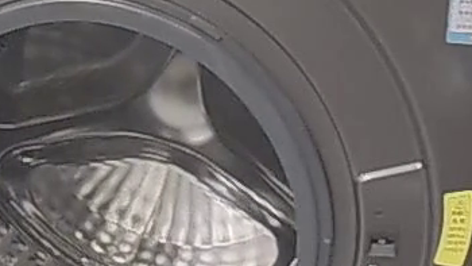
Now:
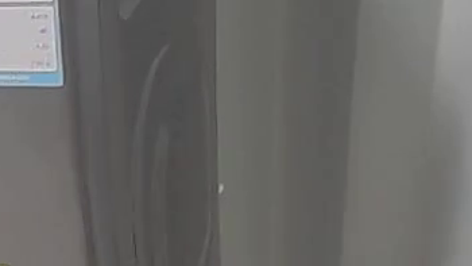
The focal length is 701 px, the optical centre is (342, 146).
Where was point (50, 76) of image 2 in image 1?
out of view
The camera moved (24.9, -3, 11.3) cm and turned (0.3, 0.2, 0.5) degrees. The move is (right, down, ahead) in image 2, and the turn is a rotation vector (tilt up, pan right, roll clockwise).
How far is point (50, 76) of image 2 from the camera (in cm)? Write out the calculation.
In image 1: out of view, so can't triangulate
Depth ≈ 29.5 cm
